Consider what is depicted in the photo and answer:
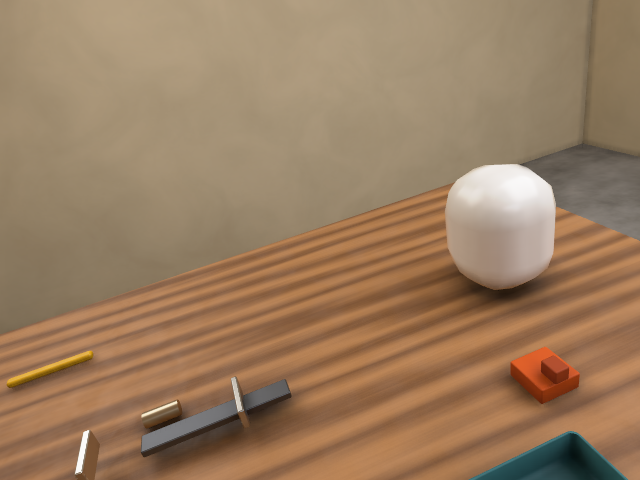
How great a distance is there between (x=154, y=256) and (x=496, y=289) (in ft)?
6.695

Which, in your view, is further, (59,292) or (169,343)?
(59,292)

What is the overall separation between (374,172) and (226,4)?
3.753 ft

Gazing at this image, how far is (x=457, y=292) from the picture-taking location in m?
0.672

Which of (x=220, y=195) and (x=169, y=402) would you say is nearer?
(x=169, y=402)

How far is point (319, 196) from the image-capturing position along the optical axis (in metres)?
2.495

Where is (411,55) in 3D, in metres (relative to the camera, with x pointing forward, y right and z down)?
(2.344, 0.487, -0.983)

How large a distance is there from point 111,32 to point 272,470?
78.95 inches

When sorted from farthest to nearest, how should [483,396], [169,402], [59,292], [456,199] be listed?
[59,292]
[456,199]
[169,402]
[483,396]

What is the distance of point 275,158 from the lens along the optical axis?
2.330m

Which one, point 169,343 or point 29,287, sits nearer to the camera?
point 169,343

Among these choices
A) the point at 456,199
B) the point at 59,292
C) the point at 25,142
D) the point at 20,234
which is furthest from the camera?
the point at 59,292

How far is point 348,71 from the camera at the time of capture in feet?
7.454

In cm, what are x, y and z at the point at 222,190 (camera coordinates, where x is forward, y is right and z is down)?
(230.8, -51.1, -26.0)

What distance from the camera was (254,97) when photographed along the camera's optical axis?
2.177 meters

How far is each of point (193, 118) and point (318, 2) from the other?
0.815 meters

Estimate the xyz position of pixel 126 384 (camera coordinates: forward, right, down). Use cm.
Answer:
(64.1, -28.2, 21.0)

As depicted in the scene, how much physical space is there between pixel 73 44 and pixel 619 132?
117.04 inches

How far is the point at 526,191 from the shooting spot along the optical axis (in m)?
0.565

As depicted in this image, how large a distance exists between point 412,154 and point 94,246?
5.893 ft

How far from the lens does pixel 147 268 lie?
7.692ft

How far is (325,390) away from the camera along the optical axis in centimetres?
55.4

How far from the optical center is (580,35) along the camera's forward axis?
261.9cm
